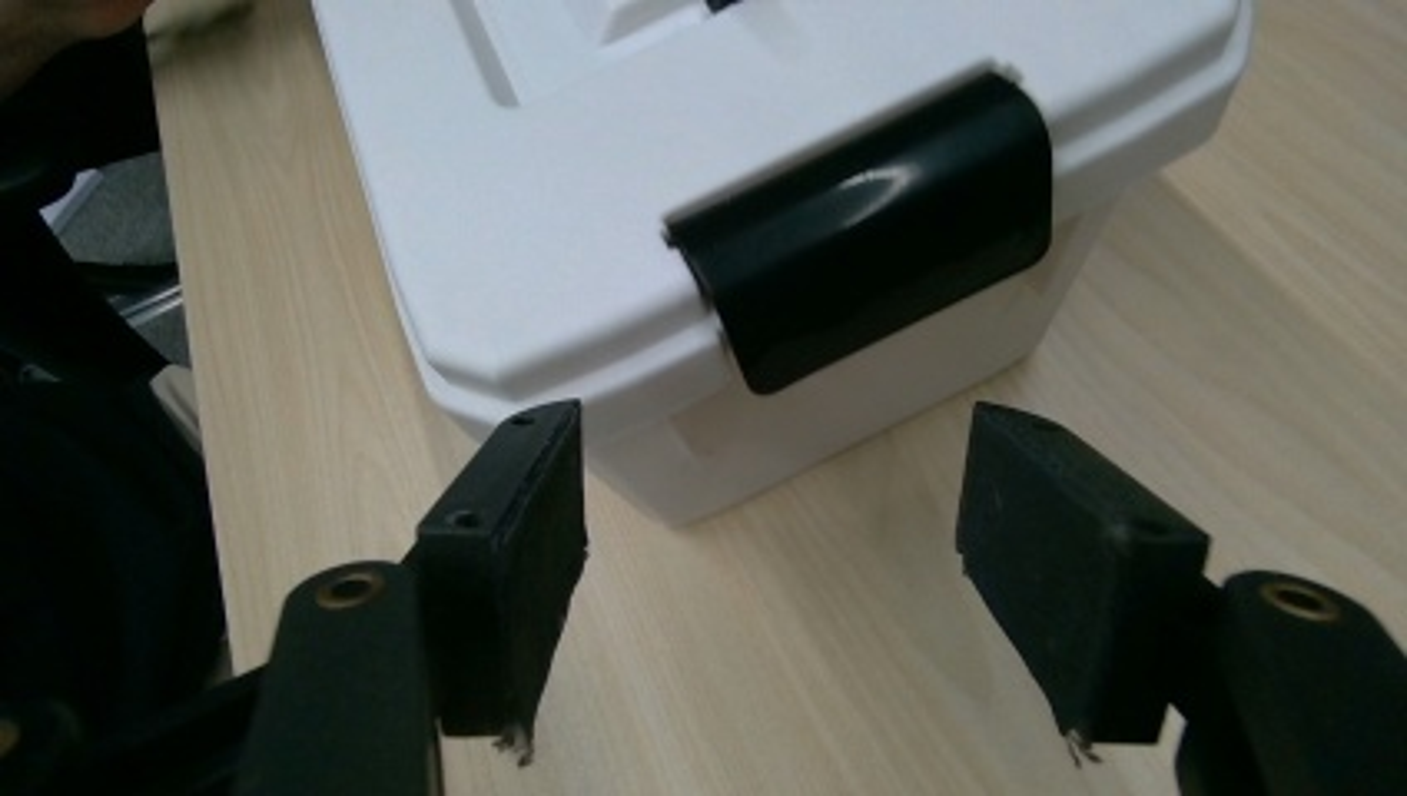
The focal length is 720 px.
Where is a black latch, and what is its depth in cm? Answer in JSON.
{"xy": [864, 227], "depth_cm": 12.8}
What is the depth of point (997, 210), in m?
0.13
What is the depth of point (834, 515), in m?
0.25
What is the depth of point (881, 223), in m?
0.13
